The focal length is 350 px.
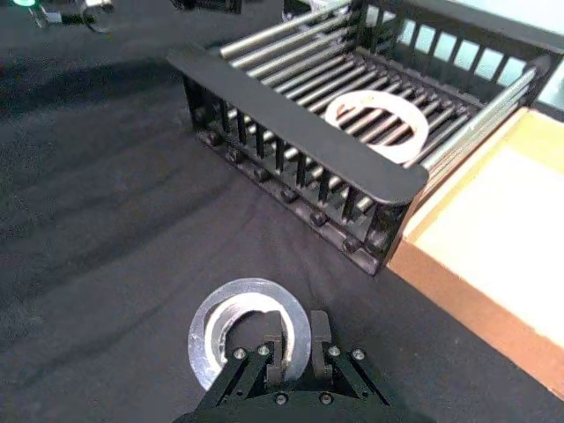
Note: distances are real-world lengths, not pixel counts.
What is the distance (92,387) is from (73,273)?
8.3cm

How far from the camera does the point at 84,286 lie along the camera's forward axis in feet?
0.77

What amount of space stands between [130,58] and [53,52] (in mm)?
108

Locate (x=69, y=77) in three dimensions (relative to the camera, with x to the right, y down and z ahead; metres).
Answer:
(-0.256, -0.165, 0.409)

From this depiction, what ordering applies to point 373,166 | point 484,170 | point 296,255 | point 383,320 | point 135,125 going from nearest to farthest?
point 373,166 → point 383,320 → point 296,255 → point 484,170 → point 135,125

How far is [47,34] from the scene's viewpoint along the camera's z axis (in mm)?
481

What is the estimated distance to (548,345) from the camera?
0.18 m

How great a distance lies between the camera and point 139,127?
1.138ft

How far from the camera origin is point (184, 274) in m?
0.24

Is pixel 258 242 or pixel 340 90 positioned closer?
pixel 258 242

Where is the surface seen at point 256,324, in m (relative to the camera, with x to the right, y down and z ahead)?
(-0.017, 0.065, 0.207)

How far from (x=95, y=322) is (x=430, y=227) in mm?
244

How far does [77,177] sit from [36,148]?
68 mm

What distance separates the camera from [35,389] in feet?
0.64

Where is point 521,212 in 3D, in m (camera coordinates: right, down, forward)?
(0.190, -0.003, 0.275)

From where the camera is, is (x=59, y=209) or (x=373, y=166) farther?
(x=59, y=209)

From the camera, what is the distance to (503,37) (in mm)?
295

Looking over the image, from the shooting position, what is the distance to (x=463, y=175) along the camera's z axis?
24.9 centimetres

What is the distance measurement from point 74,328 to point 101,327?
0.056 ft

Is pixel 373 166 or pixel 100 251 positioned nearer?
pixel 373 166

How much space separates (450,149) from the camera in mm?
212

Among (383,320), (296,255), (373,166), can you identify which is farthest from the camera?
(296,255)

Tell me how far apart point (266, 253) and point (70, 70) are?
1.188 feet
